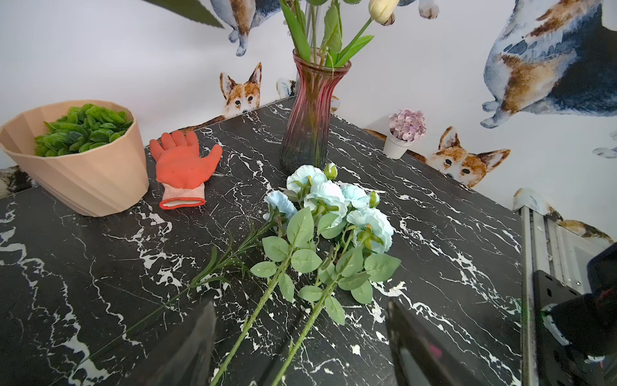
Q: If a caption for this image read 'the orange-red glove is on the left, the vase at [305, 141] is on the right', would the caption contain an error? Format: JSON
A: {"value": "no"}
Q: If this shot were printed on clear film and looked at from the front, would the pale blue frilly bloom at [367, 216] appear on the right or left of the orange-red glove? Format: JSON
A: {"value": "right"}
